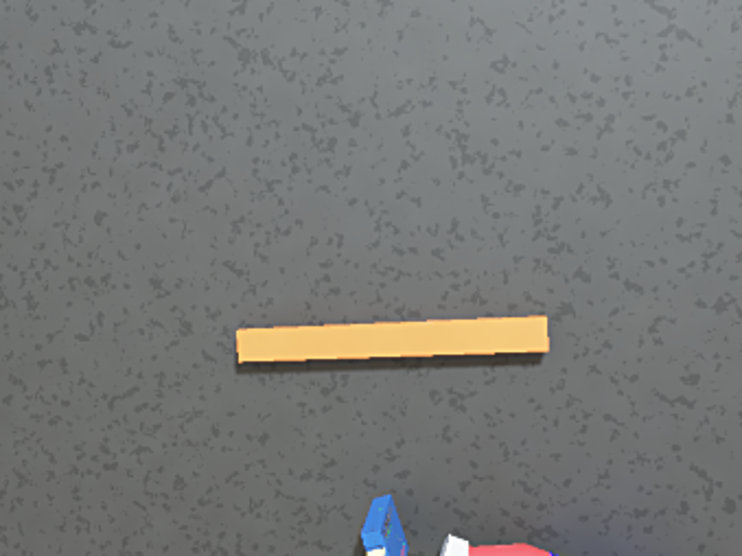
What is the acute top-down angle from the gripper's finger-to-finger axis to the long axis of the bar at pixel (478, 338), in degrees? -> approx. 3°
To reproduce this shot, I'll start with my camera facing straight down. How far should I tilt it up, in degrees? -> approx. 8°
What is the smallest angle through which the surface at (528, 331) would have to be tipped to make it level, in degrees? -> approx. 1°
